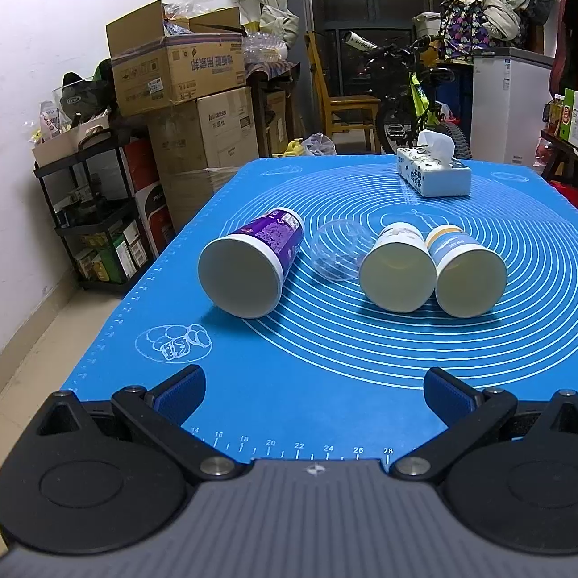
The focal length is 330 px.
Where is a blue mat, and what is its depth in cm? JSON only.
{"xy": [316, 355], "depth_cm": 26.8}
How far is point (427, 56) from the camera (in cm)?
196.3
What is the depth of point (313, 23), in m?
1.90
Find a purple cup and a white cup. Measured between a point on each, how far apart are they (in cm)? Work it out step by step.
Purple cup: pixel (254, 266), depth ≈ 27.5 cm
White cup: pixel (399, 270), depth ≈ 27.8 cm
Gap in the image plane ≈ 12.2 cm
Depth gap = 27.8 − 27.5 = 0.3 cm
Distance = √(gap in the image plane² + depth gap²) = √(12.2² + 0.3²) = 12.2 cm
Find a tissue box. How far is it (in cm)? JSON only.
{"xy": [432, 174], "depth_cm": 47.8}
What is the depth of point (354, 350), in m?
0.27
